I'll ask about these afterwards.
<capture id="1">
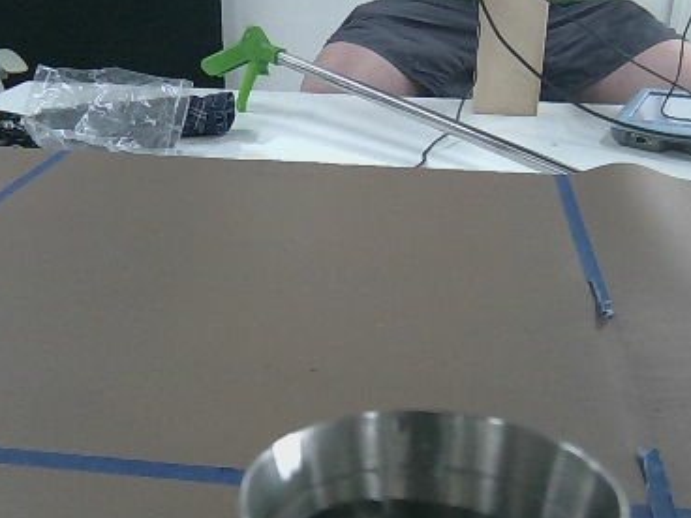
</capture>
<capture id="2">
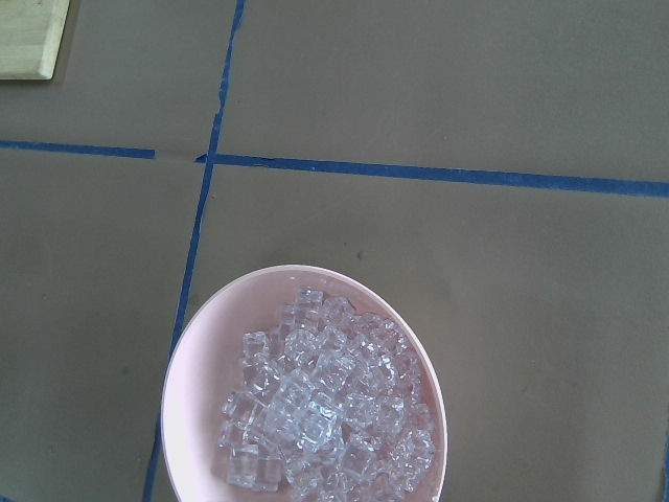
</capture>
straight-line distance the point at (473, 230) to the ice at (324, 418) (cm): 18
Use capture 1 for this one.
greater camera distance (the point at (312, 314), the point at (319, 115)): point at (319, 115)
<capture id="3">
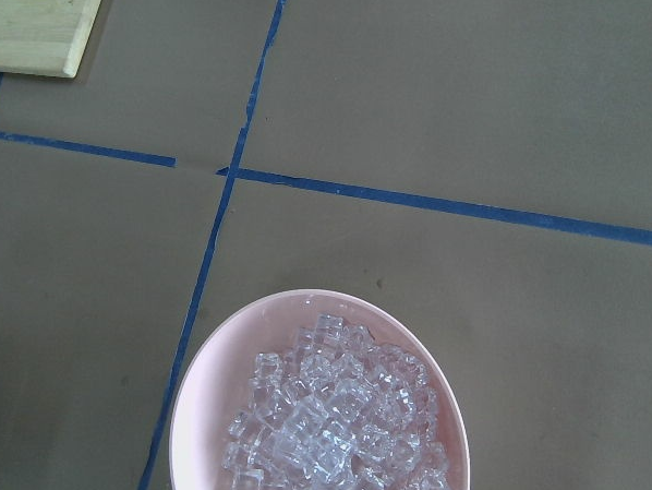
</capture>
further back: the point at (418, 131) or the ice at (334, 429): point at (418, 131)
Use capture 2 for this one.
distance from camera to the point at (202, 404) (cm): 38
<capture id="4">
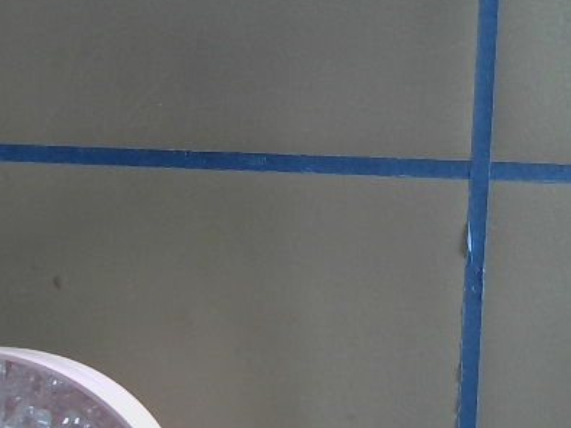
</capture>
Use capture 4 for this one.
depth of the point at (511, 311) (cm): 37
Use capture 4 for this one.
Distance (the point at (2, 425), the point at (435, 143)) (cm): 27
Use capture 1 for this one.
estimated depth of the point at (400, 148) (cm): 110
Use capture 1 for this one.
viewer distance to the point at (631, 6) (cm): 152
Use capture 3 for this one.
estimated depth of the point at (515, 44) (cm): 42
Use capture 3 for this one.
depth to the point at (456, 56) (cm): 43
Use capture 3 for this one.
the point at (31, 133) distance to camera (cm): 61
